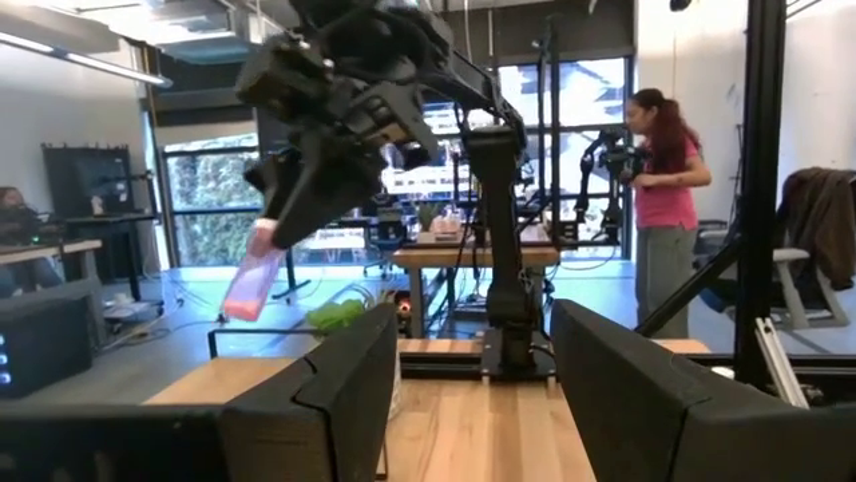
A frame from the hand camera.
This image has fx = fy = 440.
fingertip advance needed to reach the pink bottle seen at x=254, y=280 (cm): 15.7
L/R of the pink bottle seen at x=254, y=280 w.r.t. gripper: left
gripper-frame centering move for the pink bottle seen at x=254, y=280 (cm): left by 12.5 / down by 6.1
